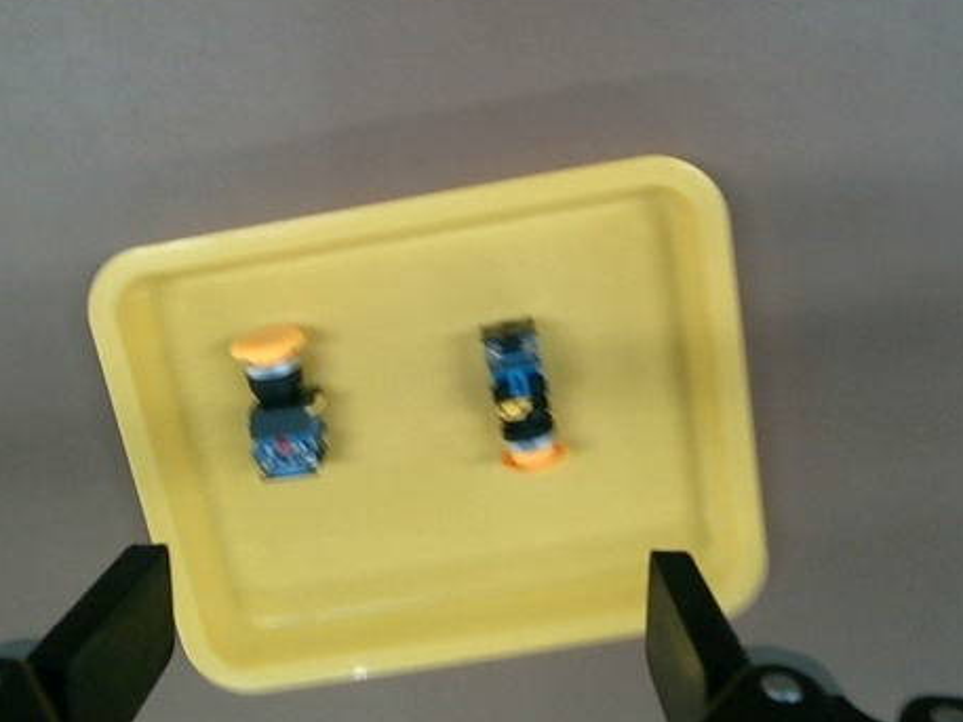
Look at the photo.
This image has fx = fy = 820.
Please report the distance between the lens and the yellow tray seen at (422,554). I need it in centimetres. Tell me briefly.
The yellow tray sits 48.1 centimetres from the camera.
On which side, left or right, of the fingers is the yellow-orange cap seen at (264,346)? Answer in a sentence.
The side of the gripper that the yellow-orange cap seen at (264,346) is on is the left.
How far ahead, along the approach direction, is the yellow-orange cap seen at (264,346) from the gripper fingers in centimetres? Answer in a sentence.
The yellow-orange cap seen at (264,346) lies ahead of the gripper tips, along the gripper axis, by 26.8 centimetres.
